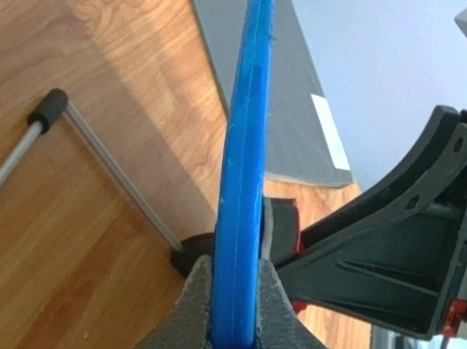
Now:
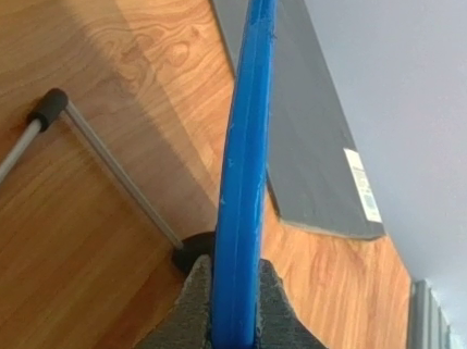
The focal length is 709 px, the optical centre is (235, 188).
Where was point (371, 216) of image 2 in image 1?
[339, 164]
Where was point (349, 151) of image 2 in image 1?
[317, 97]
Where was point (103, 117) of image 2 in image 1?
[55, 61]
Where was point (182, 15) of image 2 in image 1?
out of view
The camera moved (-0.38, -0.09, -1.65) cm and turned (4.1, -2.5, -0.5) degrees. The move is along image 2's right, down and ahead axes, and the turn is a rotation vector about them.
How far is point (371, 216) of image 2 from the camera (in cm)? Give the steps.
In image 1: (339, 164)
Lens distortion: small
Corrected for the turn = (339, 164) rotated by (-4.1, 2.5, 0.5) degrees = (371, 216)
Parallax in x = 371 - 371 = 0 px, too small to triangulate
Depth ≈ 71.9 cm
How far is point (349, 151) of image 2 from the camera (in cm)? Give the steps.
In image 1: (317, 97)
Lens distortion: small
Corrected for the turn = (317, 97) rotated by (-4.1, 2.5, 0.5) degrees = (348, 149)
Parallax in y = 149 - 151 = -2 px, too small to triangulate
Depth ≈ 74.7 cm
